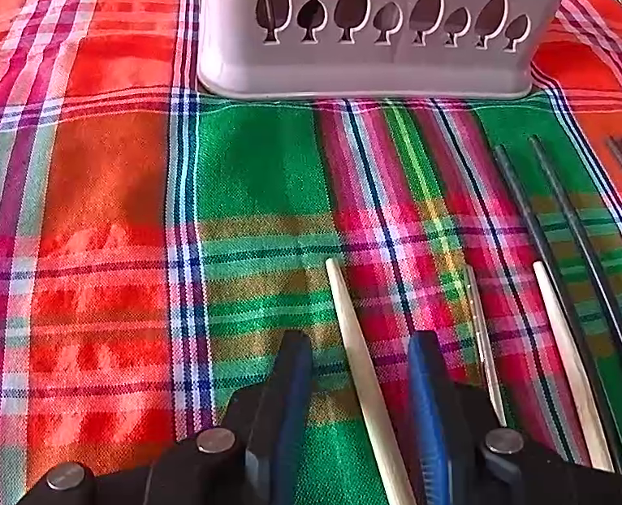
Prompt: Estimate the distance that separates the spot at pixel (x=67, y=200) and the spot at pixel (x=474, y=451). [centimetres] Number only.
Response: 13.6

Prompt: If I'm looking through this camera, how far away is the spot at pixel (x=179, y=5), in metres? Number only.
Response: 0.209

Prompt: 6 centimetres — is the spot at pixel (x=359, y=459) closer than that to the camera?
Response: no

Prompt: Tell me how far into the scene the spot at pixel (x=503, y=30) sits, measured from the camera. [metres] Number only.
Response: 0.174

